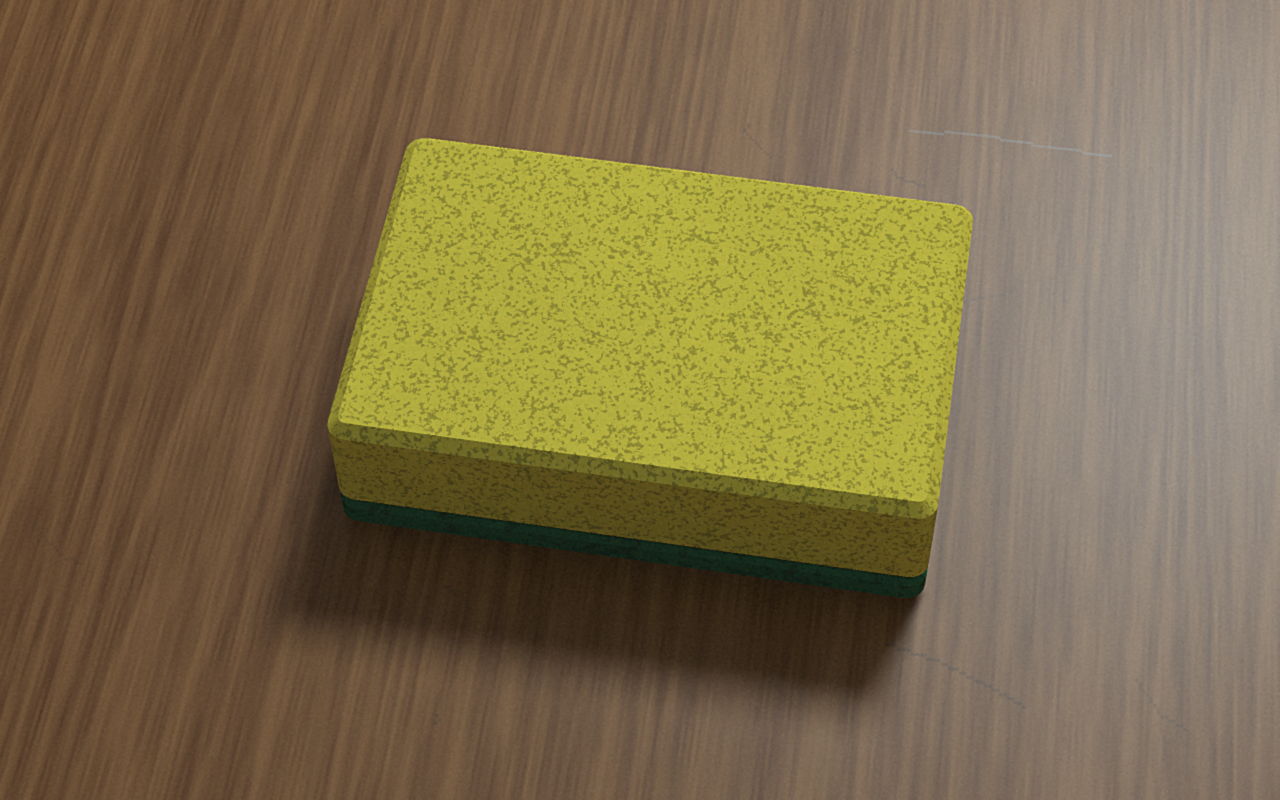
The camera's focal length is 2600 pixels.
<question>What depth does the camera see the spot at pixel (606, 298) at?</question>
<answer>~17.6 in</answer>
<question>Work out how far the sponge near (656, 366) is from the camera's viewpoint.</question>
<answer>~17.2 in</answer>
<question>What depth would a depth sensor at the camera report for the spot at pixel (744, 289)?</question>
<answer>~17.6 in</answer>
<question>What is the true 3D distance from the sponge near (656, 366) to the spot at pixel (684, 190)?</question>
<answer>~1.5 in</answer>
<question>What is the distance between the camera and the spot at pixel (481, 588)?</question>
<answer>~17.6 in</answer>
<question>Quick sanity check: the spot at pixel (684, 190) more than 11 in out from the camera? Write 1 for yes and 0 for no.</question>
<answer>1</answer>
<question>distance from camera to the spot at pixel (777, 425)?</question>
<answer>~17.0 in</answer>
